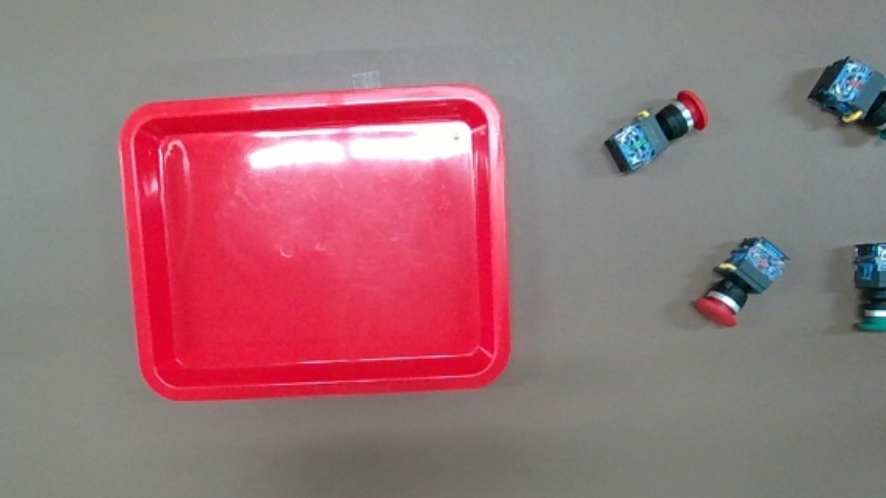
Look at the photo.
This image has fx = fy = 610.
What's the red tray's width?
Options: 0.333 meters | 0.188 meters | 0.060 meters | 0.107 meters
0.333 meters
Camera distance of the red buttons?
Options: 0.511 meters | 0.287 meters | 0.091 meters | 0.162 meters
0.511 meters
